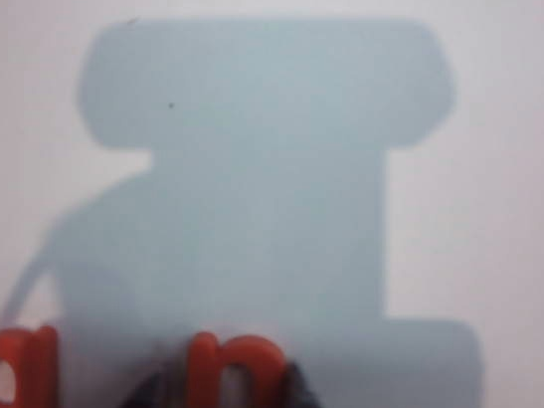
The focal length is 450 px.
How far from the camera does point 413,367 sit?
0.332 ft

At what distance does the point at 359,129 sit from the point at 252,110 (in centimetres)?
2.4

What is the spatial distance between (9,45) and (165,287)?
63 mm

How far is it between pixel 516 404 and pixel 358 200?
0.057 meters

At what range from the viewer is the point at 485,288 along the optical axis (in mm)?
100

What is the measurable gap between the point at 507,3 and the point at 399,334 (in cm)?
7.5

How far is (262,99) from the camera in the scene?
9.8cm

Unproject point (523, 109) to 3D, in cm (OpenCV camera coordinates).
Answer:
(5.4, -2.0, 9.8)

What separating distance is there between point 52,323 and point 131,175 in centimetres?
3.7

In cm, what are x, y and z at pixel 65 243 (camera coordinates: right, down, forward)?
(-4.6, 0.9, 10.0)

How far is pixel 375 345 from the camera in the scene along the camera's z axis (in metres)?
0.101

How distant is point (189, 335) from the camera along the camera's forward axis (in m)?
0.101

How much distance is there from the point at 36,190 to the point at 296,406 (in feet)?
0.233

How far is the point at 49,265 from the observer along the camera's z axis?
0.330ft

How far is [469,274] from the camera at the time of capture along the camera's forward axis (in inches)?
3.94

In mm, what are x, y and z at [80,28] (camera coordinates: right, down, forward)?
(-42, -38, 98)

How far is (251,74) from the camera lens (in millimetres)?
98

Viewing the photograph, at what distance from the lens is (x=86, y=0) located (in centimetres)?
9.8
